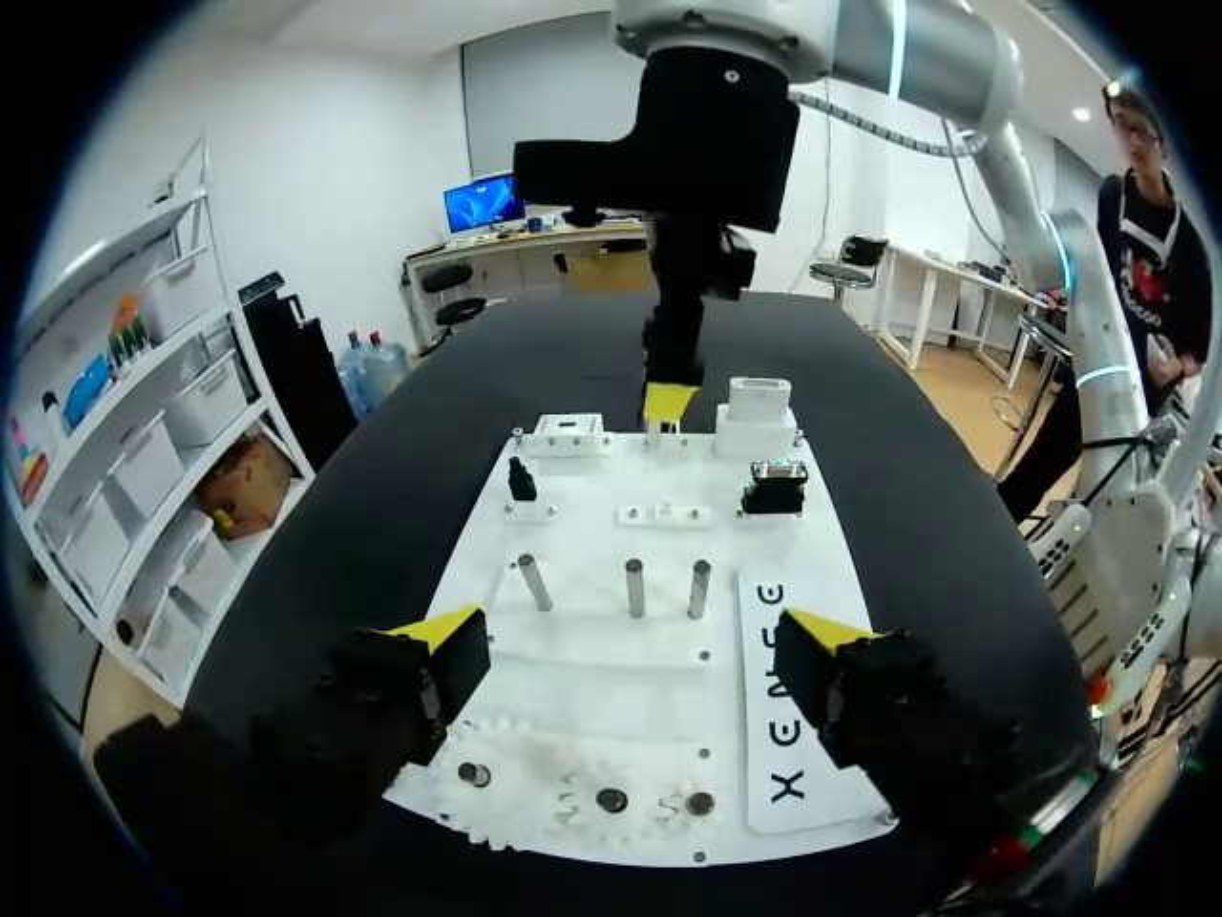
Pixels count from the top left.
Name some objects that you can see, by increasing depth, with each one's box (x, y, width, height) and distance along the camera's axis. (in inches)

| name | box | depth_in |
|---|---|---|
| white assembly board | [386, 434, 508, 433] | 6.4 |
| metal peg | [687, 560, 23, 59] | 6.8 |
| metal peg | [624, 558, 21, 61] | 6.9 |
| metal peg | [517, 554, 37, 57] | 7.1 |
| black office chair | [810, 235, 78, 73] | 62.9 |
| black office chair | [416, 264, 71, 93] | 75.5 |
| white desk | [405, 222, 242, 124] | 92.3 |
| computer monitor | [445, 174, 80, 59] | 94.4 |

